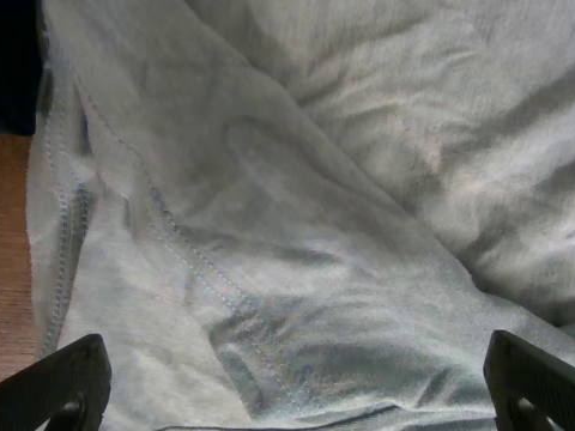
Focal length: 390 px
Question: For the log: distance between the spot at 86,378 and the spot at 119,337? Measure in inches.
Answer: ~2.5 in

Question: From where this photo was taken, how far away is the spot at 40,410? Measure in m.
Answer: Estimated at 0.072 m.

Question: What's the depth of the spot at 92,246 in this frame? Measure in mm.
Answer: Roughly 136 mm from the viewpoint.

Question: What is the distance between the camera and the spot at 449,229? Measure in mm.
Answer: 135 mm from the camera.

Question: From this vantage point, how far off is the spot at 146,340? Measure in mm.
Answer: Roughly 147 mm from the viewpoint.

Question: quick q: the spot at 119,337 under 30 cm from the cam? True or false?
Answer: true

